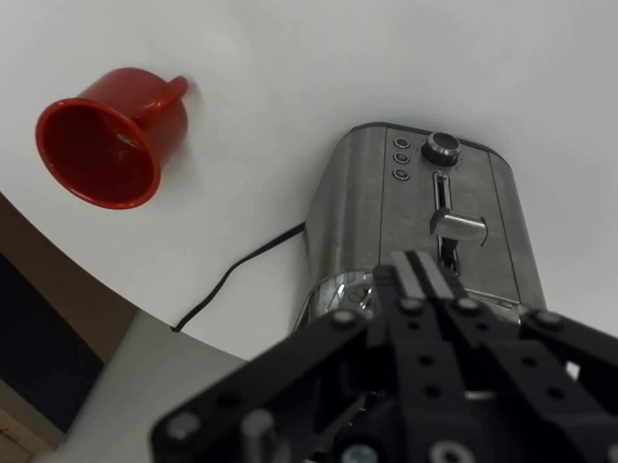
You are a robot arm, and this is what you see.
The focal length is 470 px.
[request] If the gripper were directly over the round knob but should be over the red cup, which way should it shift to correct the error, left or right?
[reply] left
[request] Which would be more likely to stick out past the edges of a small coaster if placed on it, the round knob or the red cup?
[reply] the red cup
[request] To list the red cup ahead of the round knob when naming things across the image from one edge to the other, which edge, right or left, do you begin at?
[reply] left
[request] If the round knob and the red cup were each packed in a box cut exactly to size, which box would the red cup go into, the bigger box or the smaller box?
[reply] the bigger box
